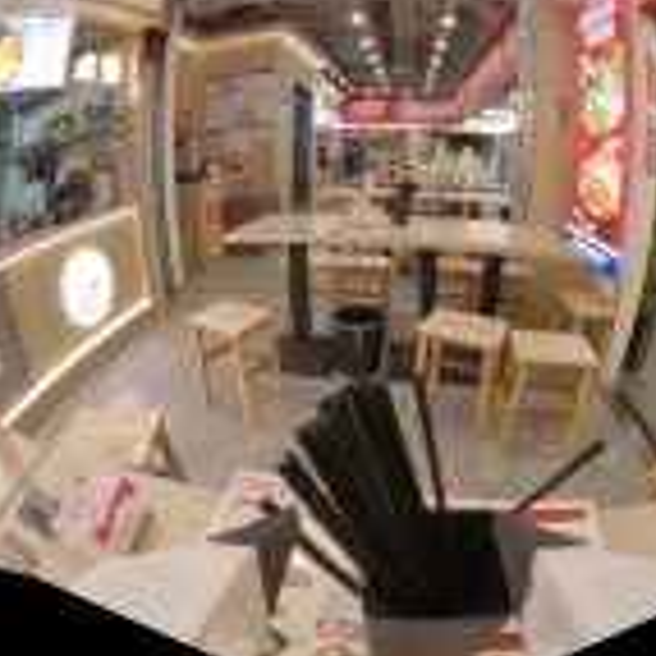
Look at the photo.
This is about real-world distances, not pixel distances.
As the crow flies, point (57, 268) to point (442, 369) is 2.16 meters.
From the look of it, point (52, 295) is 1.85 meters from the camera.
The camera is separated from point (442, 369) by 1.83 meters.
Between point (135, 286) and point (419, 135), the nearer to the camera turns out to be point (135, 286).
